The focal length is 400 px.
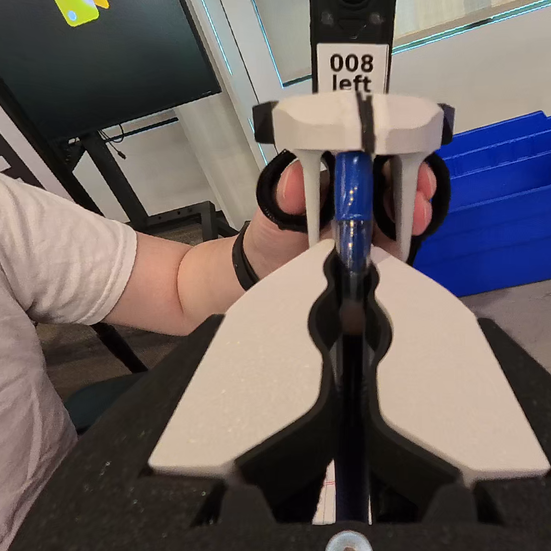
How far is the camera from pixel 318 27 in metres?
0.211

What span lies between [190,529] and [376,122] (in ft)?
0.311

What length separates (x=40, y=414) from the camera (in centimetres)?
41.5

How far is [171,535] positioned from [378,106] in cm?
10.5

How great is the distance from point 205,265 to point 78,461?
356mm

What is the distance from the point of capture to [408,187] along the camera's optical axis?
0.428 ft

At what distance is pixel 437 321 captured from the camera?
0.087m

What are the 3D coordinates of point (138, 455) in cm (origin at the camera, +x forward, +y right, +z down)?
(6.9, -2.0, 2.8)

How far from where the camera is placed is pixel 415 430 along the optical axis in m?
0.065

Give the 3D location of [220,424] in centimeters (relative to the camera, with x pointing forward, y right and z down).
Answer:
(7.1, -0.8, 2.5)

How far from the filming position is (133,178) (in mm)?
3299

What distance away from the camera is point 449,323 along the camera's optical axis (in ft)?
0.283

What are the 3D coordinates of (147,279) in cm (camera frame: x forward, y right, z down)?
(44.1, -12.3, 0.4)

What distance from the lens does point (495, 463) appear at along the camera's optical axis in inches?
2.26

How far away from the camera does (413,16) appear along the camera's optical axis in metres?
2.350
